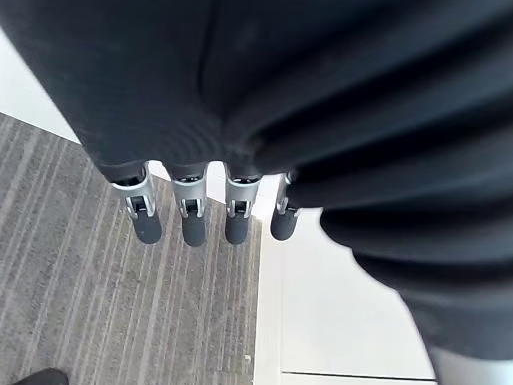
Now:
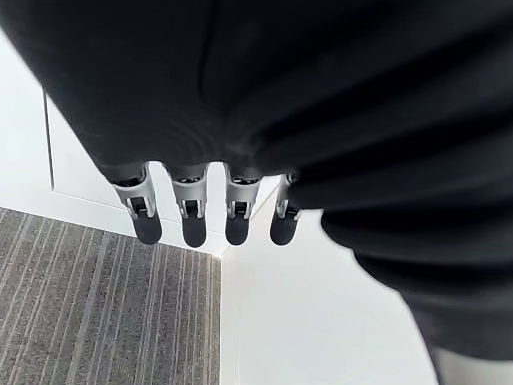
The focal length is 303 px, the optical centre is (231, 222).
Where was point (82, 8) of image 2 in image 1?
on the gripper
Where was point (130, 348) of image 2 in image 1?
[195, 285]
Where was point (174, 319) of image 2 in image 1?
[226, 267]
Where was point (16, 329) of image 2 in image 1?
[114, 259]
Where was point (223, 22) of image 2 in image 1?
on the gripper
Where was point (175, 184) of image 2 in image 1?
on the gripper
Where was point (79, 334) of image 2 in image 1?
[159, 269]
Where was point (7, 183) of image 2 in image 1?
hidden
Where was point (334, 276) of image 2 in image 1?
hidden
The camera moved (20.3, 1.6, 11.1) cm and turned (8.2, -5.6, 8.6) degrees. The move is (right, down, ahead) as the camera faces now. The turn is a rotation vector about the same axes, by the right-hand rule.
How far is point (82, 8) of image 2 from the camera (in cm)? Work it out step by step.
Same point in image 1: it moves with the camera, so can't triangulate
Depth ~ 4.6 cm
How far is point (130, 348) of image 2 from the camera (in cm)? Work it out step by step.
Same point in image 1: (195, 285)
Lens distortion: small
Corrected for the turn = (195, 285) rotated by (-8.2, 5.6, -8.6) degrees = (237, 334)
Shift in x = 237 - 130 = 107 px
Pixels from centre = 237 - 231 = 6 px
Depth = (focal length * move right - pixels from centre * move ahead) / shift = (303 * 20.3 - 6 * 11.1) / 107 = (6150.9 - 66.6) / 107 = 6084.3 / 107 = 56.9 cm
